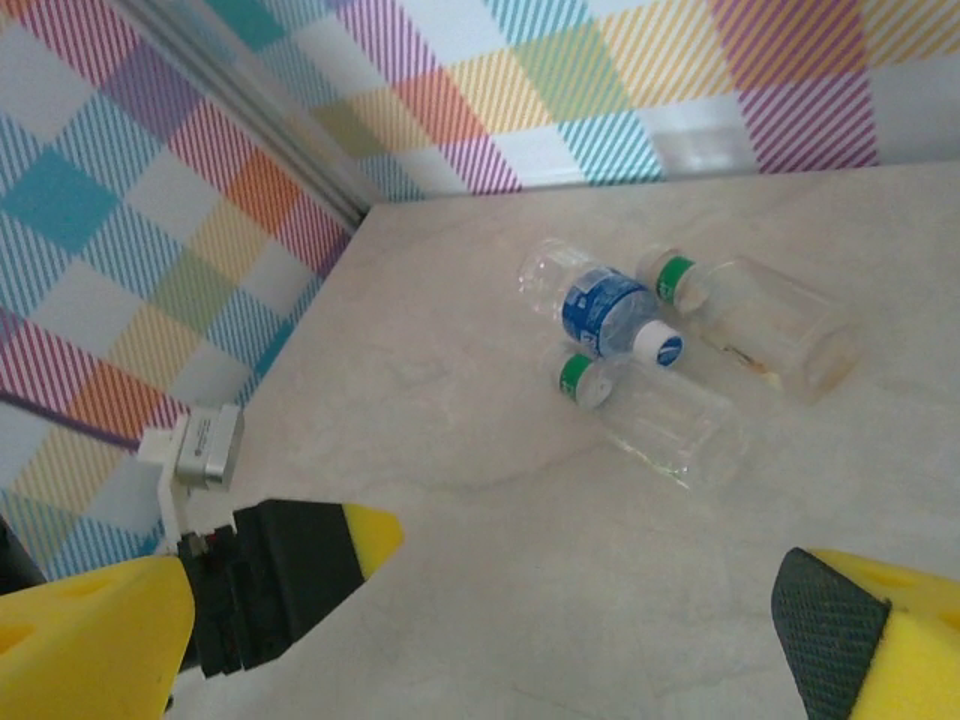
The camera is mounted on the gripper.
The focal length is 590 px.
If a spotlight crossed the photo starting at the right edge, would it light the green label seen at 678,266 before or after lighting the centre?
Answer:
Before
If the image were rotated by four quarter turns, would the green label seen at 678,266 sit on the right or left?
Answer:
Right
